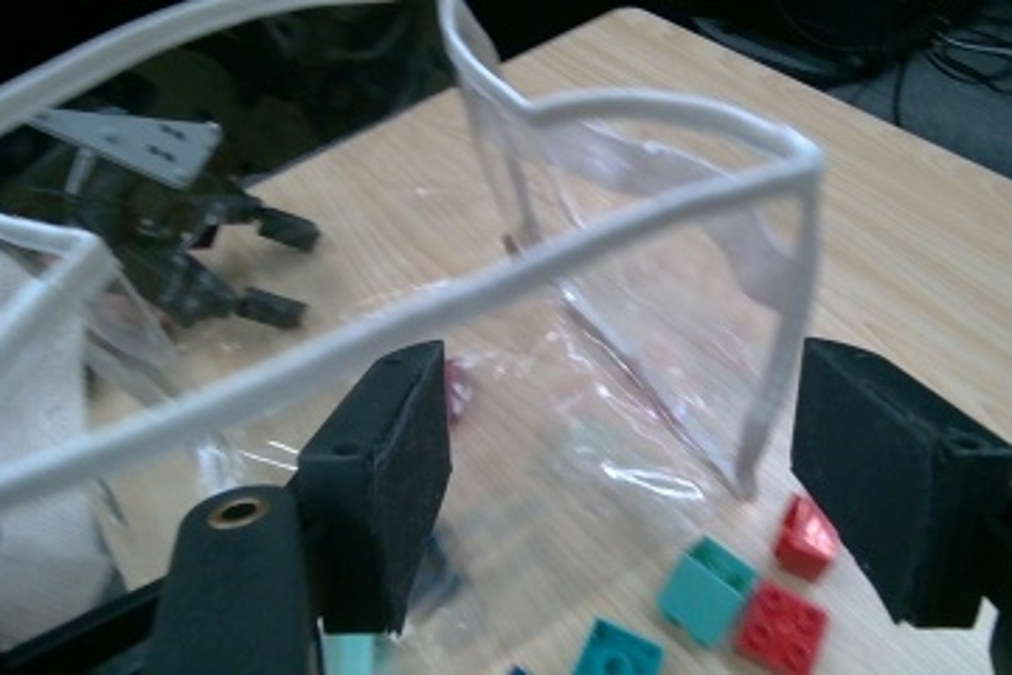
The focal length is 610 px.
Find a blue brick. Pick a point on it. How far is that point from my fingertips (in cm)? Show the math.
Where the fingertips would meet: at (618, 373), depth ≈ 11.2 cm
Blue brick: at (712, 580), depth ≈ 26.3 cm
Ahead = object depth - fingertip depth = 26.3 - 11.2 = 15.1 cm
Right of the fingertips ≈ 5.3 cm
Down from the fingertips ≈ 9.8 cm
Total distance = √(ahead² + right² + down²) = √(15.1² + 5.3² + 9.8²) = 18.8 cm
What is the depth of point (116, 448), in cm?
11.8
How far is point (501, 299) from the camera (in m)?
0.140
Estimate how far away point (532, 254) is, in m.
0.142
